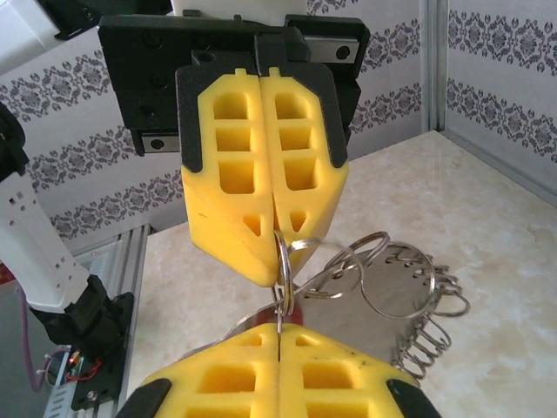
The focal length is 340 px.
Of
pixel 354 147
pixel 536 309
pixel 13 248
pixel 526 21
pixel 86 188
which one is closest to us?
pixel 13 248

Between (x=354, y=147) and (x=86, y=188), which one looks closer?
(x=86, y=188)

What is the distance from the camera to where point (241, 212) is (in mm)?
96

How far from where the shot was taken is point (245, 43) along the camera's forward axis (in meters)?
0.126

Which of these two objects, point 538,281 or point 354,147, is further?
point 354,147

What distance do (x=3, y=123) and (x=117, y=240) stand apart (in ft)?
1.670

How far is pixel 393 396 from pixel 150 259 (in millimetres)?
715

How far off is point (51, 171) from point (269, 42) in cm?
74.3

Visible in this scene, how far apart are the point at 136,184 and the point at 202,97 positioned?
2.338 ft

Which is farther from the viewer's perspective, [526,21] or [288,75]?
[526,21]

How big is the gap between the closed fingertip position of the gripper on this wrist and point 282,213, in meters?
0.035

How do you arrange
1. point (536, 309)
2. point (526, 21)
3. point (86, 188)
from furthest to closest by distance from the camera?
point (86, 188)
point (526, 21)
point (536, 309)

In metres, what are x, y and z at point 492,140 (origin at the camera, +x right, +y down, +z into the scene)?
(0.425, -0.143, 0.675)

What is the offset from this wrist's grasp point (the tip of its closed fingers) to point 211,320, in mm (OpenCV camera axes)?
(-108, 137, 455)

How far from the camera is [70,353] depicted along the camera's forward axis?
0.570 meters

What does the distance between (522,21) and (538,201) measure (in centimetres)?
28.1

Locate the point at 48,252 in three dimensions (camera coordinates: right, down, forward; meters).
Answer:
(-0.280, 0.049, 0.412)

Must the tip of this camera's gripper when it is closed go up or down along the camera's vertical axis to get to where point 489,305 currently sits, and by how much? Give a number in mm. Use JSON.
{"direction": "down", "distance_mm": 85}

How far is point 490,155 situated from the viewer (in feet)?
2.228

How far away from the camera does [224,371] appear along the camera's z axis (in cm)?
7.1

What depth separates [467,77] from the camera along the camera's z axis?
0.677m

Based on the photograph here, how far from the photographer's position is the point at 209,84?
0.109 metres

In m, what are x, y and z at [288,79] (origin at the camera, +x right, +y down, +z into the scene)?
(0.003, -0.045, 0.115)

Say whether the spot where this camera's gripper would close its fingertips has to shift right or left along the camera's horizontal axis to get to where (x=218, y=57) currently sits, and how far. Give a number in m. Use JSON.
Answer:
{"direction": "left", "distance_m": 0.022}

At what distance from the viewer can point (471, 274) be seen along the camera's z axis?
0.481 metres

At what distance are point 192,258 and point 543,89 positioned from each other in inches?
26.13

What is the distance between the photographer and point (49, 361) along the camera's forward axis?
0.567m
